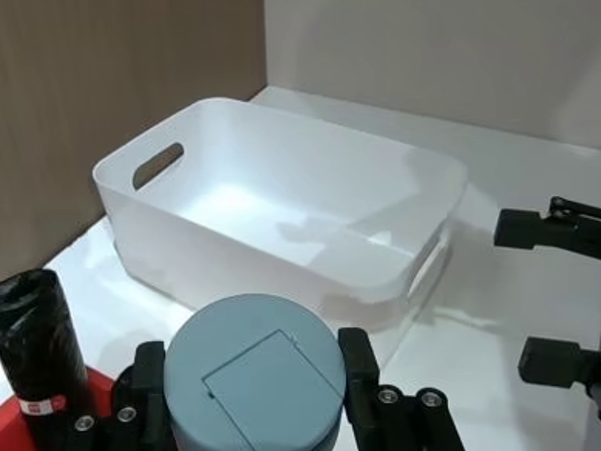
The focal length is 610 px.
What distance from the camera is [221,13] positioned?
2.549 ft

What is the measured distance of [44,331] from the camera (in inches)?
13.61

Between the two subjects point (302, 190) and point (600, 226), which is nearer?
point (600, 226)

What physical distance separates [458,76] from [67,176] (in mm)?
505

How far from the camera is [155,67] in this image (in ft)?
2.252

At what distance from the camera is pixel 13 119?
522mm

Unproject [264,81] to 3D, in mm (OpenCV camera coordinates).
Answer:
(-56, -225, 935)

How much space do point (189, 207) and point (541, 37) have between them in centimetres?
45.6

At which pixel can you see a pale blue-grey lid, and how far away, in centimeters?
(252, 377), 17.1 centimeters

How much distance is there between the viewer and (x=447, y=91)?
0.818m

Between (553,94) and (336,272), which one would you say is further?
(553,94)

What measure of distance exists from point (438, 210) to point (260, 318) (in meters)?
0.433

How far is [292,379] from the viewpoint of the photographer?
0.171m

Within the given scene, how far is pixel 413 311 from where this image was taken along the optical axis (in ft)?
1.765

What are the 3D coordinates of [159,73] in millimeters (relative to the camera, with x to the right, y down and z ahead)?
(-166, -180, 696)

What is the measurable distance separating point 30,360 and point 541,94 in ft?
2.173

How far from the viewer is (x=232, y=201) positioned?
0.690 meters

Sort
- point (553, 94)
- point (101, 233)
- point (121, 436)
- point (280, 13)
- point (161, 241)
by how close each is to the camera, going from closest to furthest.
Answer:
point (121, 436)
point (161, 241)
point (101, 233)
point (553, 94)
point (280, 13)
